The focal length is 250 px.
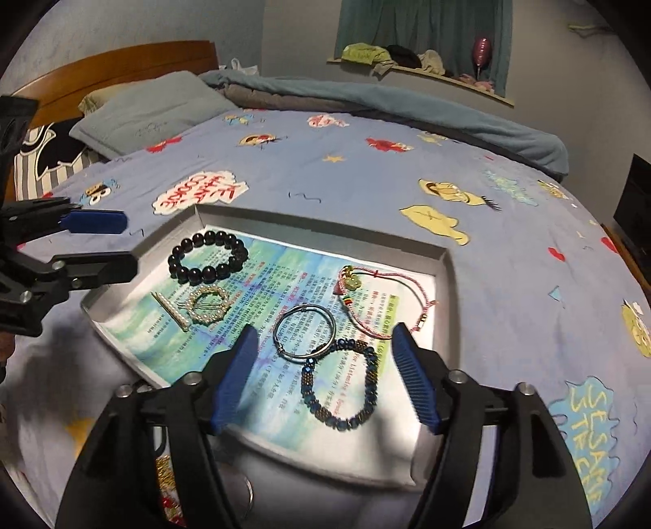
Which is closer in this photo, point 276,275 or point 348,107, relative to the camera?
point 276,275

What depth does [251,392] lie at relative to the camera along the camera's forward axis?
145 mm

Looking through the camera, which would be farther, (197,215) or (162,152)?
(162,152)

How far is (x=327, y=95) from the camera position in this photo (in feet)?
2.88

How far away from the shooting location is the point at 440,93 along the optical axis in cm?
151.3

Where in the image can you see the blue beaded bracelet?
(340,385)

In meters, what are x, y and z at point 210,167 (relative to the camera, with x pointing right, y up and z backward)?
(-0.227, 0.201, -0.442)

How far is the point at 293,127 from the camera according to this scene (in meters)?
0.68

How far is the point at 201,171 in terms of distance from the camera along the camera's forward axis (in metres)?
0.42

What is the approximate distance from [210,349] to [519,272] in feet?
1.10

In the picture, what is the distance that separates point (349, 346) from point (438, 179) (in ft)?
1.32

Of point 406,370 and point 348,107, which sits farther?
point 348,107

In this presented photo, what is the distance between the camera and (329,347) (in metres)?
0.17

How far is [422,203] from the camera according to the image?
348 mm

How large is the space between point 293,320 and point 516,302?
227 mm

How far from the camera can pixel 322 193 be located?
0.35 metres

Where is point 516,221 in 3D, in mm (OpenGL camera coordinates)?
(334, 77, -331)

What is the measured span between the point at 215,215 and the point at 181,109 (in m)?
0.84
